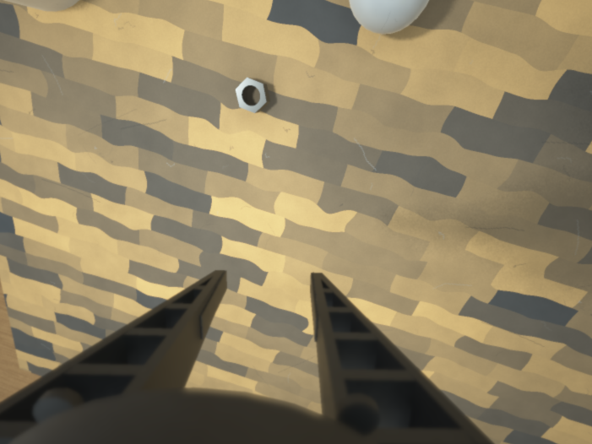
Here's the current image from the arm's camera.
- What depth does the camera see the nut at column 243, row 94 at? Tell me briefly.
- The nut at column 243, row 94 has a depth from the camera of 20cm.
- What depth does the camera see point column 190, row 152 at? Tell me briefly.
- Point column 190, row 152 has a depth from the camera of 23cm.
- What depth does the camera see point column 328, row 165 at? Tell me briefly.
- Point column 328, row 165 has a depth from the camera of 22cm.
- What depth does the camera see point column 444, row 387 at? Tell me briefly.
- Point column 444, row 387 has a depth from the camera of 28cm.
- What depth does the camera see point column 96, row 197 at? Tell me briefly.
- Point column 96, row 197 has a depth from the camera of 26cm.
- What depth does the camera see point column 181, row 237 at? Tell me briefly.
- Point column 181, row 237 has a depth from the camera of 26cm.
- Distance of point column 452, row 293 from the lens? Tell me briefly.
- The camera sees point column 452, row 293 at a depth of 24cm.
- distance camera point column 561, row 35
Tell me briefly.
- Point column 561, row 35 sits 16cm from the camera.
